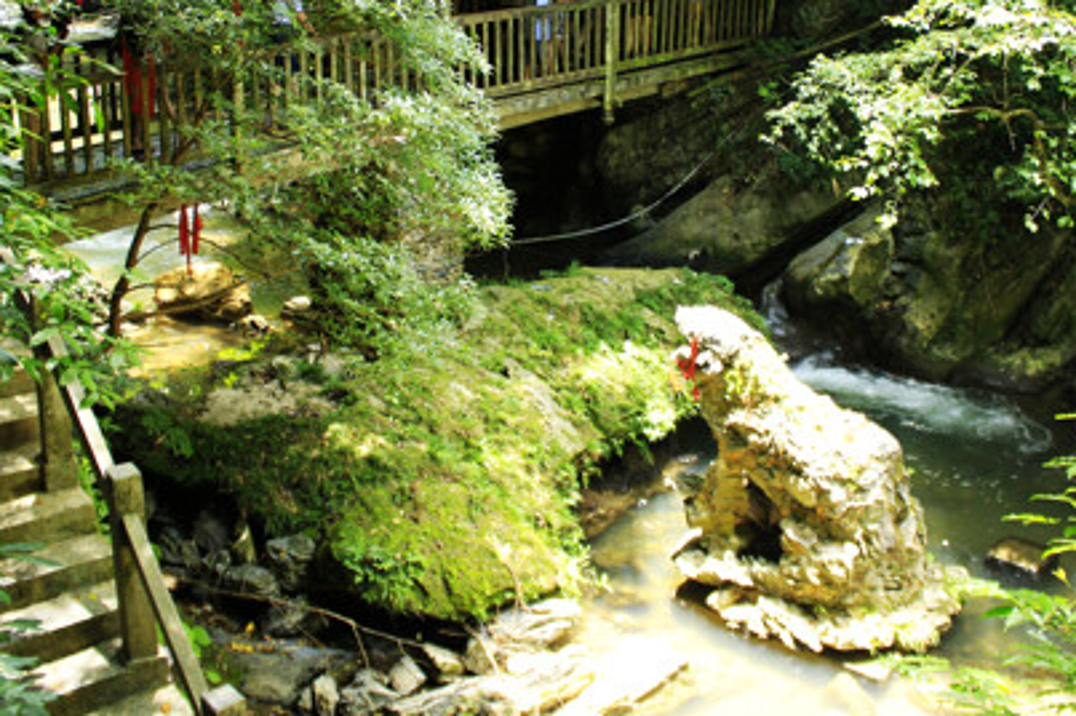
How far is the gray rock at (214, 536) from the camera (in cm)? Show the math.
Edge pixels: (207, 511), (207, 555)
Real size ≈ 32.6 cm
Apparent size = 555 − 511 = 44 px
Focal length ≈ 1080 px
Distance from the camera = focal length × real size ÷ apparent size = 1080 × 32.6 ÷ 44 = 800.2 cm
